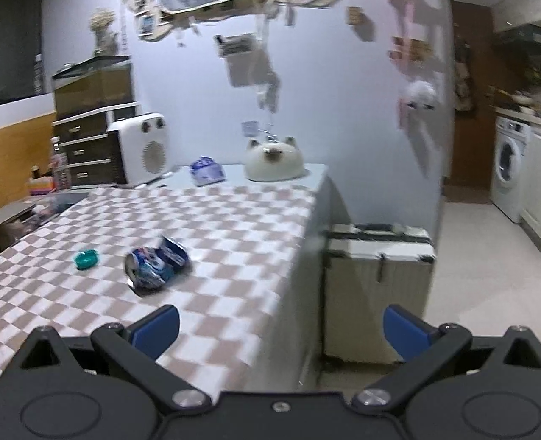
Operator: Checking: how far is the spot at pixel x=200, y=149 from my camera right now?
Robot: Approximately 46.4 in
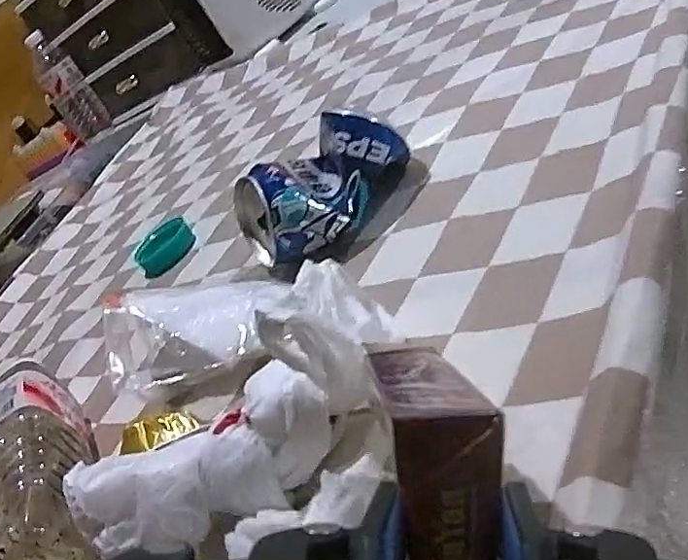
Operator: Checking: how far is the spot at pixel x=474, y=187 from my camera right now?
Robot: Approximately 15.0 in
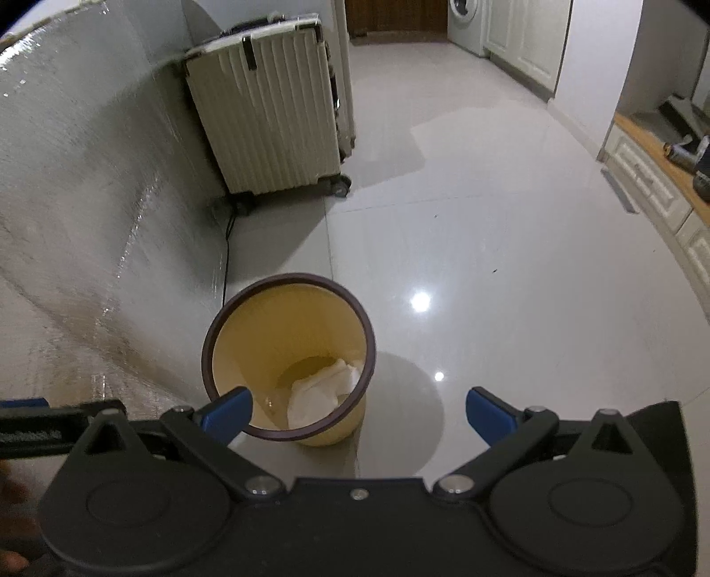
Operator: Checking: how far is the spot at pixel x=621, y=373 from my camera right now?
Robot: Approximately 24.2 in
